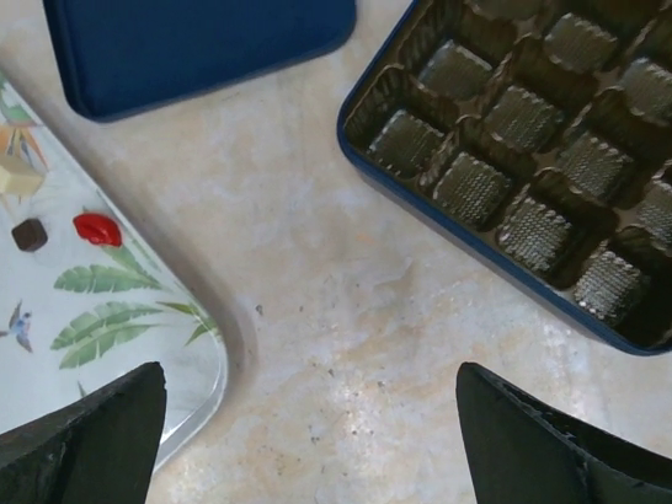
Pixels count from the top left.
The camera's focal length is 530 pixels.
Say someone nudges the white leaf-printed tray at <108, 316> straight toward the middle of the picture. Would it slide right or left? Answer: right
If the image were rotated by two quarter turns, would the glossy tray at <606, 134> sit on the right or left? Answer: left
